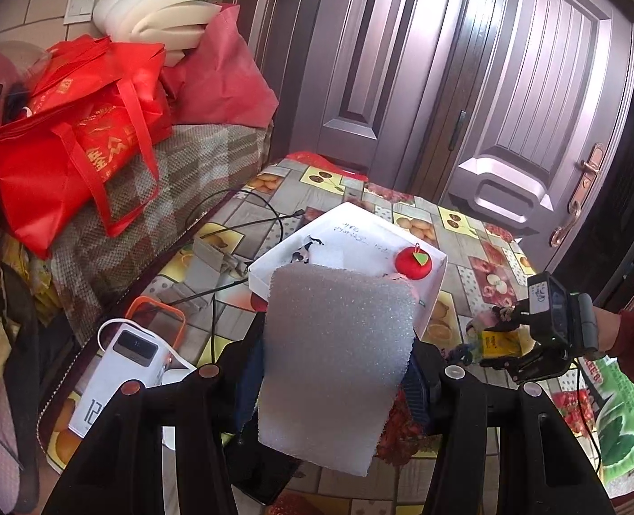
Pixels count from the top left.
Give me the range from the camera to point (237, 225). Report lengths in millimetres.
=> around 517 millimeters
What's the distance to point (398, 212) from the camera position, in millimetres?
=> around 705 millimeters
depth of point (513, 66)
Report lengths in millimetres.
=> around 631 millimeters
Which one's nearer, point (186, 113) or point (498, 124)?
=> point (186, 113)
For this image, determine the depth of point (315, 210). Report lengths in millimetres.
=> around 624 millimeters
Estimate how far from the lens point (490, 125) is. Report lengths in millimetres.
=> around 800 millimeters
